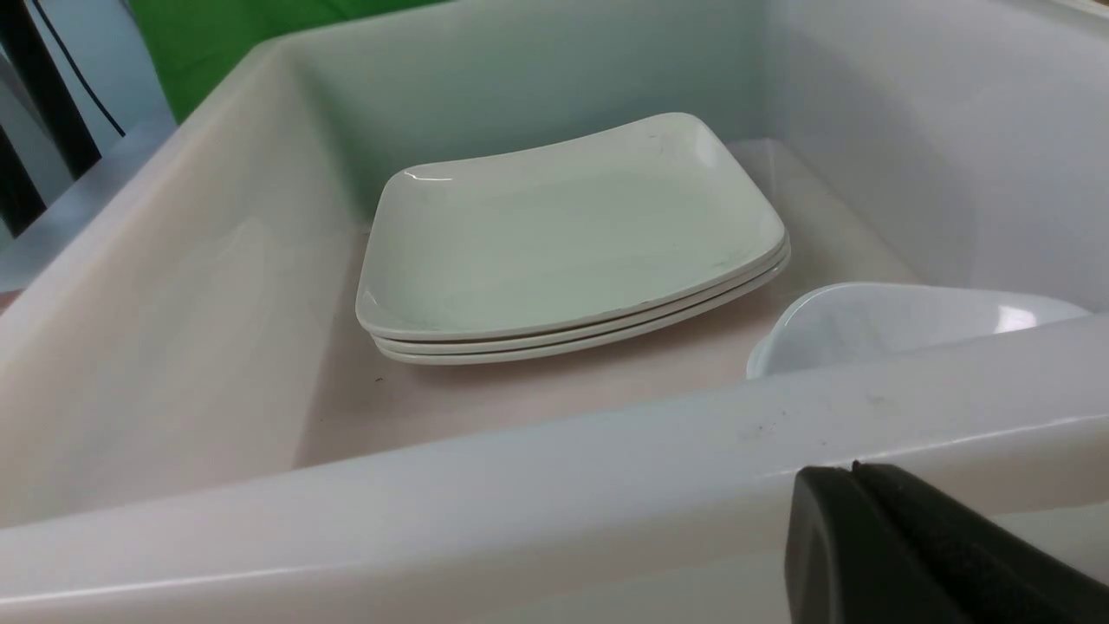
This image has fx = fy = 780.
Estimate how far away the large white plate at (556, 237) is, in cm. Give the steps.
Real span ≈ 23.2 cm
Opposite edges: (361, 275), (759, 191)
Span in pixels = sqrt((759 - 361)^2 + (275 - 191)^2) = 407 px
Depth = focal length * real span / span in pixels = 780 * 23.2 / 407 = 44.5 cm
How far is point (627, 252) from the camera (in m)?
0.457
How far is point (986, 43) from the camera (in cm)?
33.9
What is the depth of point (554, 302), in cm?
42.9
